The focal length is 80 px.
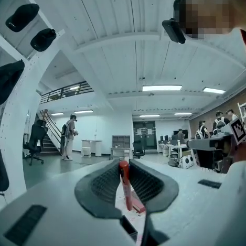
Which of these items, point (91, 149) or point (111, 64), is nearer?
point (111, 64)

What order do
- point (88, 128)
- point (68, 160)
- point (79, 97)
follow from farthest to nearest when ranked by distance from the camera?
point (88, 128) → point (79, 97) → point (68, 160)

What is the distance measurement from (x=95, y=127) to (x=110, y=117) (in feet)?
3.348

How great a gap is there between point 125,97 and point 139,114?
81.91 inches

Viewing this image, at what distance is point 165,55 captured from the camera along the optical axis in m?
1.439

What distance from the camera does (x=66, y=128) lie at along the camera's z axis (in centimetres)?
261.9

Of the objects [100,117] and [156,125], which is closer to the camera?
[100,117]

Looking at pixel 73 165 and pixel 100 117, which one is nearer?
pixel 73 165

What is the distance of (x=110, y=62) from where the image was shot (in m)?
1.750

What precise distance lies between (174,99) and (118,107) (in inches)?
119.34

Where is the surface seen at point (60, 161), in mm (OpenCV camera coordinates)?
(-2061, 1271, 2060)

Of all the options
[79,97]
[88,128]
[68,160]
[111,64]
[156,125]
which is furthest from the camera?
[156,125]

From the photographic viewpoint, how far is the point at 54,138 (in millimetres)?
3226

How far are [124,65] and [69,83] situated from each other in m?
3.885

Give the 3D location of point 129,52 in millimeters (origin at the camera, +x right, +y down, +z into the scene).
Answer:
(148, -1639, 1476)

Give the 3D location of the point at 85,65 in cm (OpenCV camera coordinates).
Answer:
(-93.9, -143.9, 162.3)

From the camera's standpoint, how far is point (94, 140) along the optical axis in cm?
382.9

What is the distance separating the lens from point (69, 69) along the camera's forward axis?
115.73 inches

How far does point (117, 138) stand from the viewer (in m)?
3.920

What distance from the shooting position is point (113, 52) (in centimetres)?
145.4

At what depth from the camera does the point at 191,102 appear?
3597 millimetres

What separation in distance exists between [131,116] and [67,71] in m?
4.074

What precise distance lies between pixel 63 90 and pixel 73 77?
124.7 cm
